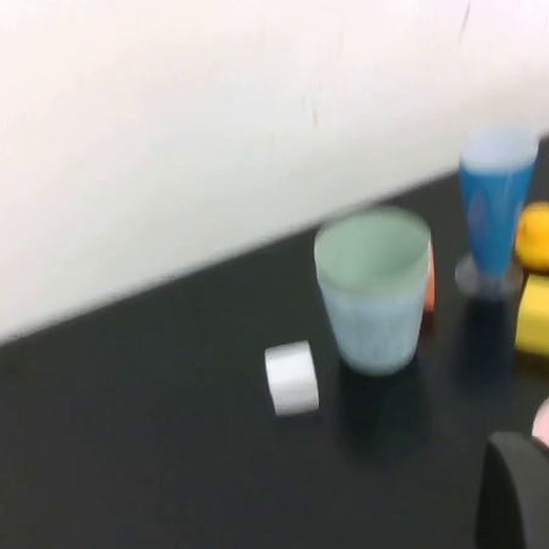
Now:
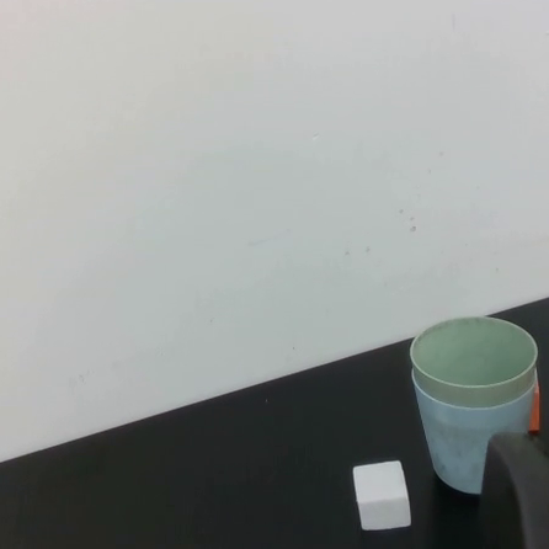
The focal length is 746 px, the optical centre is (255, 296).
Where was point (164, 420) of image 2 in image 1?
[79, 320]
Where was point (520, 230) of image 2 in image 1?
[417, 108]
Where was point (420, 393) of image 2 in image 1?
[325, 290]
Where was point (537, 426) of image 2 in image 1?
[432, 302]
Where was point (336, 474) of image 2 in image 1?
[250, 363]
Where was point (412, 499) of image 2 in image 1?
[320, 378]
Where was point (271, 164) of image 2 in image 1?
[165, 56]
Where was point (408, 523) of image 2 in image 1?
[317, 406]
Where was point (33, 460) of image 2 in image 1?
out of view
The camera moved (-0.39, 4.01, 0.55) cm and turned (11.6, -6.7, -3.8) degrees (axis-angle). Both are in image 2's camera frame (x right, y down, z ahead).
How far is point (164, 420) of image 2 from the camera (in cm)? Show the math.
Same point in image 1: (79, 320)
Lens distortion: small
Corrected for the turn = (79, 320) rotated by (-11.6, 6.7, 3.8) degrees = (160, 463)
Shift in y = 463 − 420 = 43 px
Pixels from centre = 463 − 296 = 167 px
Depth = (focal length × move down − pixels from centre × move ahead) / shift = (746 × 4.01 − 167 × 0.55) / 43 = (2991.46 − 91.85) / 43 = 2899.61 / 43 = 67.4 cm
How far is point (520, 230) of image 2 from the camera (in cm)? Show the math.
Same point in image 1: (417, 108)
Lens distortion: small
Corrected for the turn = (417, 108) rotated by (-11.6, 6.7, 3.8) degrees = (513, 273)
Shift in y = 273 − 230 = 43 px
Pixels from centre = 273 − 296 = -23 px
Depth = (focal length × move down − pixels from centre × move ahead) / shift = (746 × 4.01 − (-23) × 0.55) / 43 = (2991.46 − (-12.65)) / 43 = 3004.11 / 43 = 69.9 cm
